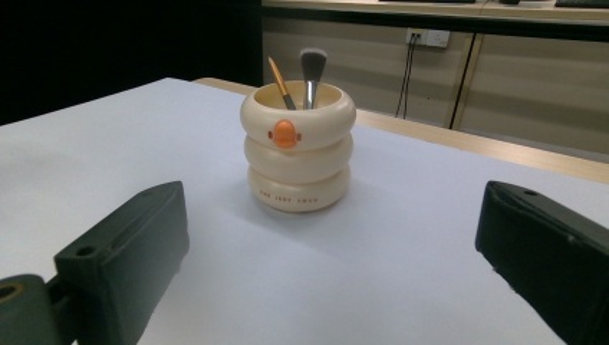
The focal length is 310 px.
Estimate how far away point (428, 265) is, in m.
0.24
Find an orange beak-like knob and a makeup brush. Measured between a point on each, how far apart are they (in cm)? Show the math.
Orange beak-like knob: at (285, 134), depth ≈ 23.8 cm
Makeup brush: at (310, 68), depth ≈ 29.2 cm
Gap across the image ≈ 7.2 cm
Depth gap = 29.2 − 23.8 = 5.4 cm
Distance = √(gap across the image² + depth gap²) = √(7.2² + 5.4²) = 9.0 cm
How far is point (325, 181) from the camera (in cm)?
27.7
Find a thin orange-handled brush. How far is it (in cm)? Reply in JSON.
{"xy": [279, 82], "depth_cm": 29.9}
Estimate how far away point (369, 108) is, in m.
1.61
